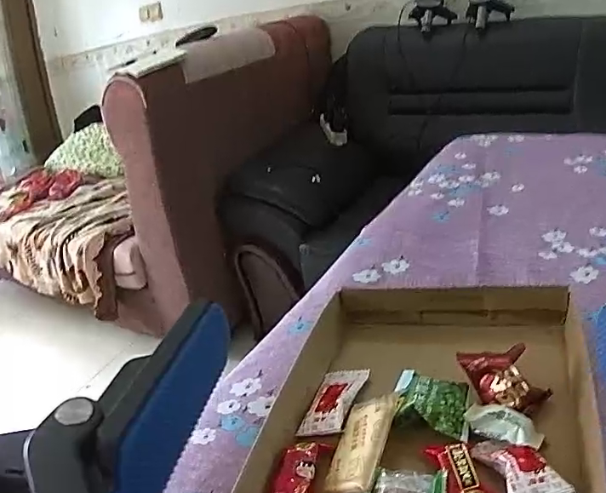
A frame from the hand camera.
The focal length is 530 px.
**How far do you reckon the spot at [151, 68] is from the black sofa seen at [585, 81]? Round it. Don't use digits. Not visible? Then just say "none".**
one hundred twenty-two centimetres

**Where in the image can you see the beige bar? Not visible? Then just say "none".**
[359, 444]

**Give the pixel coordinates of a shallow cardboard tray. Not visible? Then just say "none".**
[595, 456]

